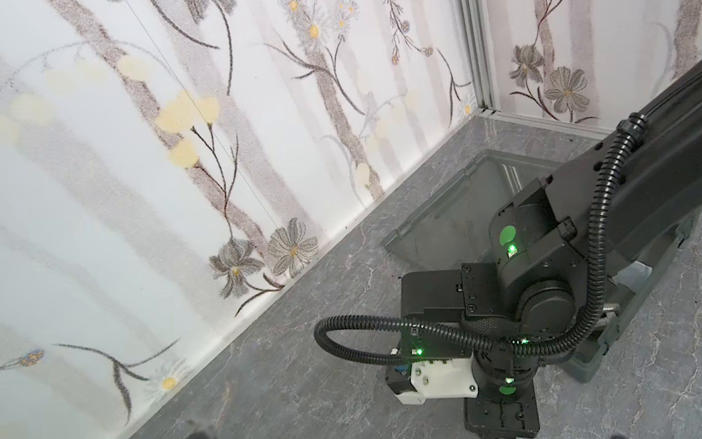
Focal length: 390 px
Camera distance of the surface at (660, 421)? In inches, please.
Somewhere near 13.8 inches.
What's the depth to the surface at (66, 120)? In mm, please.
517 millimetres.
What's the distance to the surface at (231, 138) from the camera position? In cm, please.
63.0 centimetres, roughly.
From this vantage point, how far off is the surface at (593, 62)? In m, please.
Somewhere near 0.683 metres.
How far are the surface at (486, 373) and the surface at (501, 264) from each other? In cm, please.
Straight line: 11.9 centimetres.
